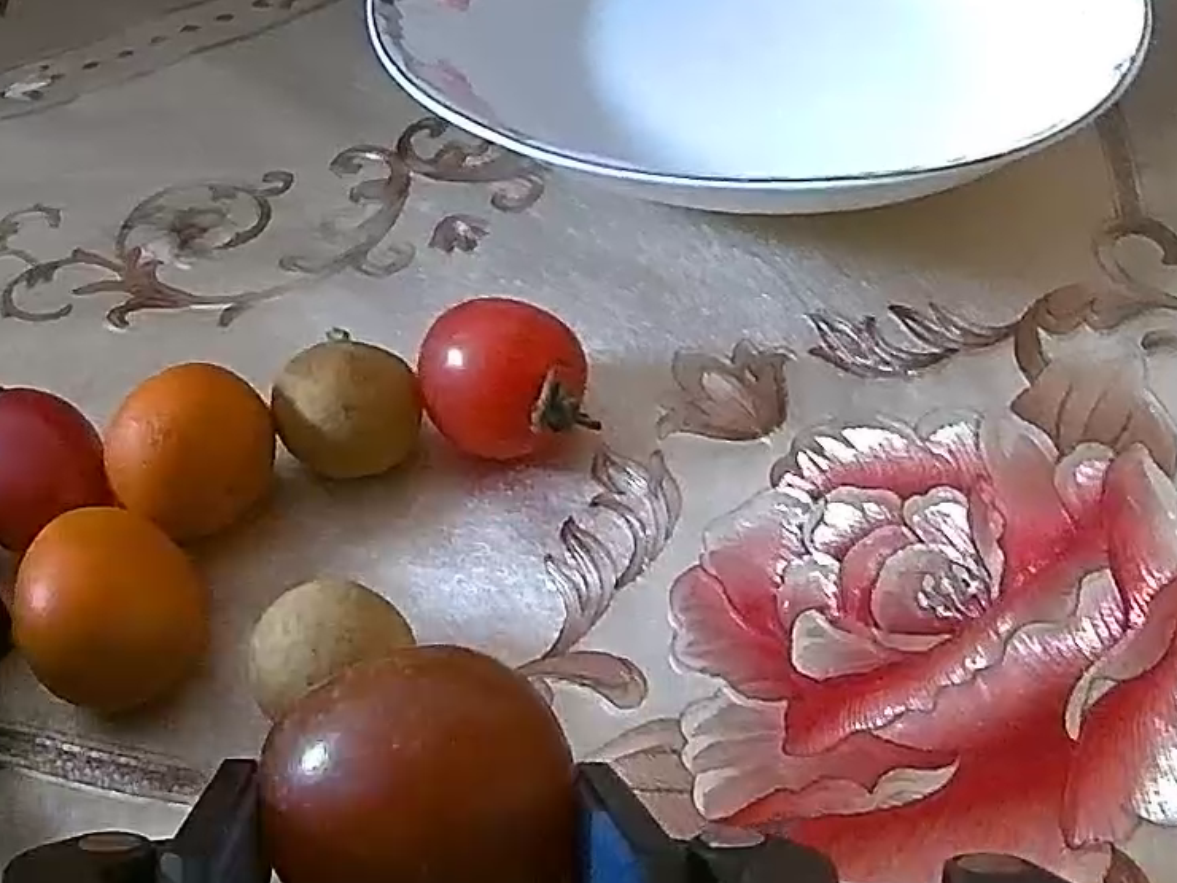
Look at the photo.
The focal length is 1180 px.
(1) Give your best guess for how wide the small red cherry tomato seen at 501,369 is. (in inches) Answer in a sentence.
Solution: I'd say 1.1 in.
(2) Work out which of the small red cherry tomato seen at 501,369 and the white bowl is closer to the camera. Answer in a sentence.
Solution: The small red cherry tomato is closer to the camera.
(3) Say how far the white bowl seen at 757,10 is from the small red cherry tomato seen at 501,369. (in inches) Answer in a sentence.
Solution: That's roughly 5.9 in.
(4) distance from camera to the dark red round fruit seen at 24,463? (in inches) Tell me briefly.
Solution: 8.1 in or so.
